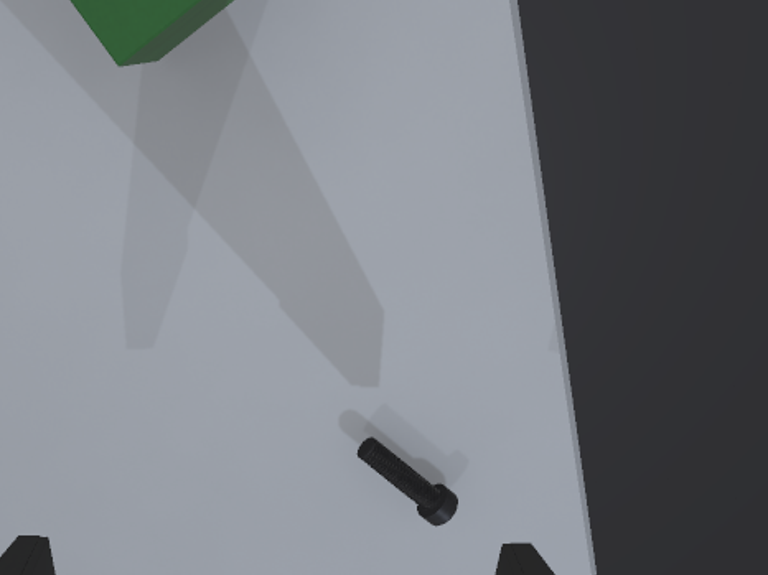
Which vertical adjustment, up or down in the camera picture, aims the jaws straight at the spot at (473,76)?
up
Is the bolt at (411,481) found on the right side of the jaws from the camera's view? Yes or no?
yes
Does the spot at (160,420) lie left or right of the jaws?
left
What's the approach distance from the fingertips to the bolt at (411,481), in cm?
roughly 2.8 centimetres
